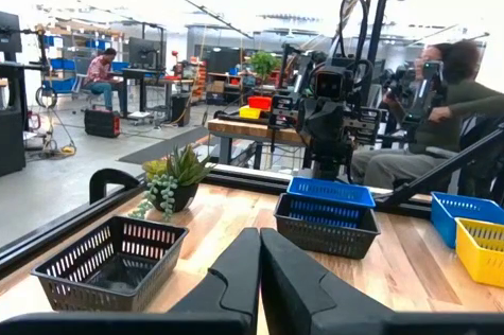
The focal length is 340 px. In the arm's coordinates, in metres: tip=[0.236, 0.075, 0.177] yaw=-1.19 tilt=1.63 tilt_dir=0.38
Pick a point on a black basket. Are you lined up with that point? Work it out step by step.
Black basket: pixel (328, 226)
Spot straight below the gripper: below the image
Offset right in the image: about 0.139 m
Offset up in the image: about 0.355 m
Image right, in the arm's axes = (cos(yaw), sin(yaw)) = (cos(-1.19), sin(-1.19)) = (0.372, -0.928)
Image up, in the arm's axes = (-sin(yaw), cos(yaw)) = (0.928, 0.372)
Move = offset right * image right + offset up * image up = 0.139 * (0.372, -0.928) + 0.355 * (0.928, 0.372) = (0.381, 0.003) m
New position = tip + move = (0.236, 0.075) + (0.381, 0.003) = (0.617, 0.078) m
Length of the move = sqrt(0.381^2 + 0.003^2) = 0.381 m
Lined up (within 0.02 m)? 0.381 >= 0.02, so no
